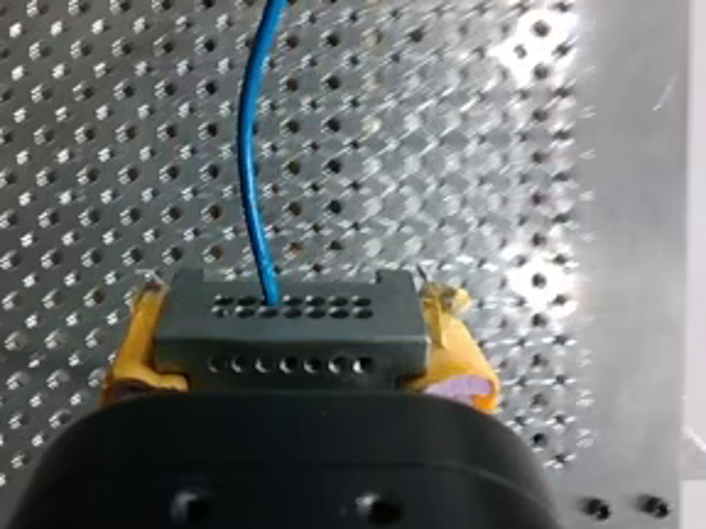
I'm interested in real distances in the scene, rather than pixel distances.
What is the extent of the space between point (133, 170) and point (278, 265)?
9.0 cm

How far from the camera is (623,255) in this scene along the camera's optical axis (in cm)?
39.0

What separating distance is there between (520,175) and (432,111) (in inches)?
2.17

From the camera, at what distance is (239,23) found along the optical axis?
0.372 meters

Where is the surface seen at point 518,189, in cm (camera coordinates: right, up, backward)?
(8.3, 3.8, -38.3)

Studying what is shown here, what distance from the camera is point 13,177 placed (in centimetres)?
37.0

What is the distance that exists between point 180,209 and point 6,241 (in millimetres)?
91

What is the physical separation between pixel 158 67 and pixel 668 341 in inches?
11.65

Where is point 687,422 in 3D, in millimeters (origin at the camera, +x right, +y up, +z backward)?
(178, -85, -410)

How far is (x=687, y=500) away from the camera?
41.6 centimetres

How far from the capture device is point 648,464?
39.6 centimetres

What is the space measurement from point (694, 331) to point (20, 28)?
0.387m

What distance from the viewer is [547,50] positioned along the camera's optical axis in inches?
14.87

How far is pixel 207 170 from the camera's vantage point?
37.7 cm

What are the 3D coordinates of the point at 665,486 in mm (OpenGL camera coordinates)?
(162, -116, -397)

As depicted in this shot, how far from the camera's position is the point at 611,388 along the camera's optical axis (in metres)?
0.393

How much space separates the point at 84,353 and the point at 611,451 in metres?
0.279

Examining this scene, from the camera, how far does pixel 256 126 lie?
380 millimetres
